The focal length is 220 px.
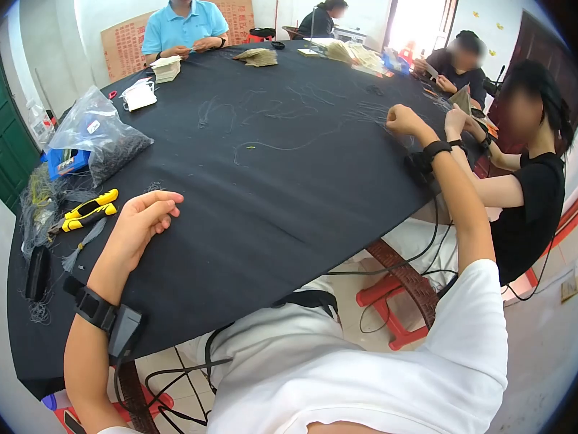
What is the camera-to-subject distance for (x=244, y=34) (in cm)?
256.4

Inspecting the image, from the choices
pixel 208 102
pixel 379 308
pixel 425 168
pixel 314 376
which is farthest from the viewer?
pixel 379 308

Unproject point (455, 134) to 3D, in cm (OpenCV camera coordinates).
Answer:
(46.4, -22.6, 44.9)

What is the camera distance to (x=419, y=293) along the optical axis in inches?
12.29

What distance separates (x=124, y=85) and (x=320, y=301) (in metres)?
1.069

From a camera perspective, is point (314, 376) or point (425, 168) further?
point (425, 168)

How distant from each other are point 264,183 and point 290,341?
26.0 centimetres

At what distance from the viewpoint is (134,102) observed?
0.479m

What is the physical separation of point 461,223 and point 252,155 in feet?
1.204

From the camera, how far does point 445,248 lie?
0.519 metres

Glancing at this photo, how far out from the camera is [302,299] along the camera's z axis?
41.4 cm

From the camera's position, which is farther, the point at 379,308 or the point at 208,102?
the point at 379,308

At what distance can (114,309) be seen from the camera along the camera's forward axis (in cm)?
17.9

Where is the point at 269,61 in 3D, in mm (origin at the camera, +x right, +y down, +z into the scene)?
(-62, -577, 667)

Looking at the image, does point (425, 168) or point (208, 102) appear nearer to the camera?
point (425, 168)

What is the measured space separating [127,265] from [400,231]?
697 millimetres

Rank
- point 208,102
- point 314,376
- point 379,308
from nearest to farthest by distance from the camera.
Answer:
point 314,376 < point 208,102 < point 379,308

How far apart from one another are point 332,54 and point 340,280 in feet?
3.503

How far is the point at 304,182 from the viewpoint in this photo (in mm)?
346

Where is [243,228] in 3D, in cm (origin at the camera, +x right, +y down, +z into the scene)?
(-6.0, 1.6, 28.7)

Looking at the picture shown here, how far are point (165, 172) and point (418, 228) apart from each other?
2.269 feet

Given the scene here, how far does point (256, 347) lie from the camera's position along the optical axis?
0.318 meters

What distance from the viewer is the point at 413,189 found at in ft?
1.184
